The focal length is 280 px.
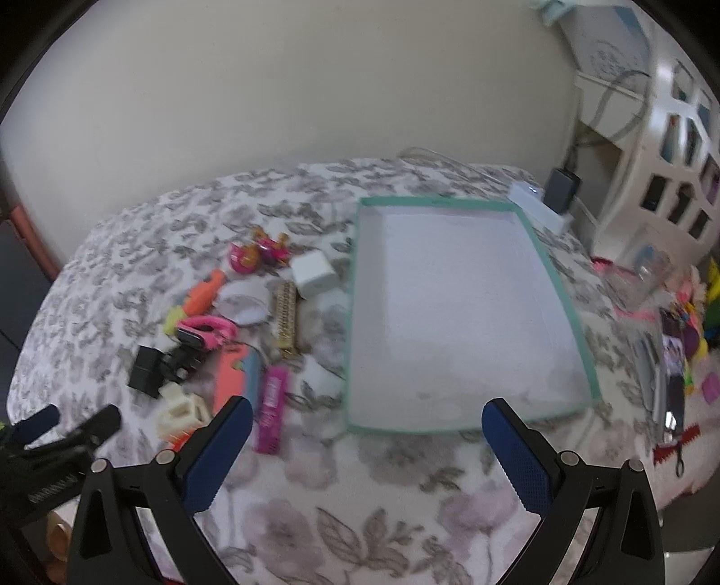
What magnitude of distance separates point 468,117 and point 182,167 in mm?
682

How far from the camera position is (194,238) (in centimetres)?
37.8

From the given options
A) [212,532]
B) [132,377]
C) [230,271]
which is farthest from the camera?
[230,271]

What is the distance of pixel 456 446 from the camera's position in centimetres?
20.2

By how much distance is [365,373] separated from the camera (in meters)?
0.243

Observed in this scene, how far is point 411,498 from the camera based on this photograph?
0.181m

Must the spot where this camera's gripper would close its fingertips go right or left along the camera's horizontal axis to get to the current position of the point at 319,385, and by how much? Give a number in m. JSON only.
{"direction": "left", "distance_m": 0.042}

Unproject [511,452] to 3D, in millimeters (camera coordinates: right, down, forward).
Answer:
(51, 47, 78)

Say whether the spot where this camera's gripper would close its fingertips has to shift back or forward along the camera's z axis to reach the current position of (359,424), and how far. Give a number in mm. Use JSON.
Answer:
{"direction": "forward", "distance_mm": 88}

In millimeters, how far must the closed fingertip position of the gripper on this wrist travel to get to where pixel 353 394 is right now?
109

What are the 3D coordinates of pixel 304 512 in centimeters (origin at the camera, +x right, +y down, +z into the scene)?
(-4.8, 15.5, 17.7)

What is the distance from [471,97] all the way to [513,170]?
7.10 inches

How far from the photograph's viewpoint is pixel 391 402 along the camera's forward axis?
227 mm

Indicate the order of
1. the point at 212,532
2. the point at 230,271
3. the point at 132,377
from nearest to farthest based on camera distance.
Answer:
1. the point at 212,532
2. the point at 132,377
3. the point at 230,271

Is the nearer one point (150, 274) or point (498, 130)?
point (150, 274)

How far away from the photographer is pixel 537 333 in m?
0.252

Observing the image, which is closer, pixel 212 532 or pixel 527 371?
pixel 212 532

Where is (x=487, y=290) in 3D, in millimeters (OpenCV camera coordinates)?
(137, -31, 289)

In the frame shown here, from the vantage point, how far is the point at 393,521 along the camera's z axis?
0.170 metres

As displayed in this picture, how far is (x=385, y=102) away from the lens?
426 mm

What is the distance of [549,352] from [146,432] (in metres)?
0.436

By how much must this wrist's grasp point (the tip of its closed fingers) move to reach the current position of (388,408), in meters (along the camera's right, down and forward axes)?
(0.018, 0.040, 0.095)

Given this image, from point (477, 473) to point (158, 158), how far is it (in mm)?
885

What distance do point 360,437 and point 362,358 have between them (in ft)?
0.235

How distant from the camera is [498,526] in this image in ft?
0.513

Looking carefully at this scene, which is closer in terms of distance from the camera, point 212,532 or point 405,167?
point 212,532

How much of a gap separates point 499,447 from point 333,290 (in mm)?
247
